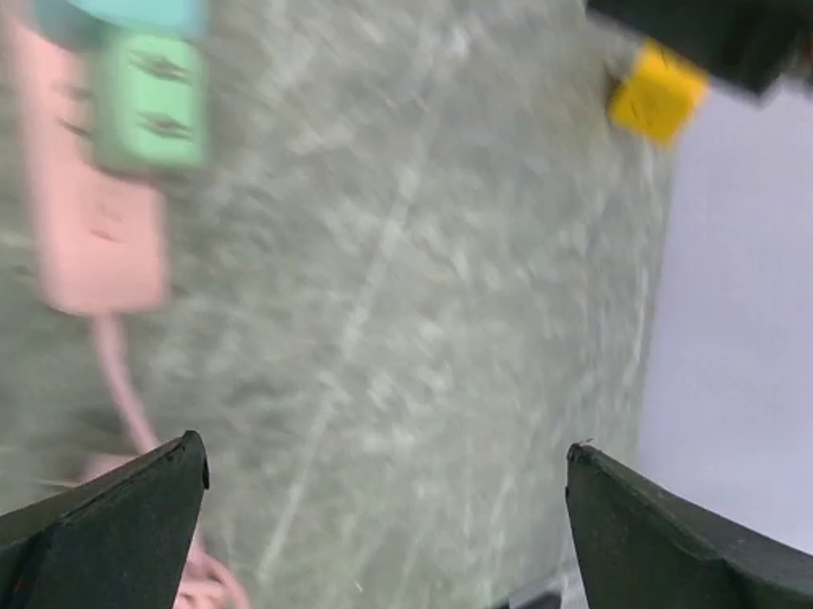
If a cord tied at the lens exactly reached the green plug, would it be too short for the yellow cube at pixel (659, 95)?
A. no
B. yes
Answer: B
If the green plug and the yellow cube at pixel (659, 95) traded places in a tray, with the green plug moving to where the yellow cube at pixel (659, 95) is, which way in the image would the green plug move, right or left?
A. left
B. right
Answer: B
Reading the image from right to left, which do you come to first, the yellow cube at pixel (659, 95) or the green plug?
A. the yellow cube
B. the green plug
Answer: A
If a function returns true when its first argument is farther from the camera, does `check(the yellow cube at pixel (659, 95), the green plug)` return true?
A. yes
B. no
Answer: A
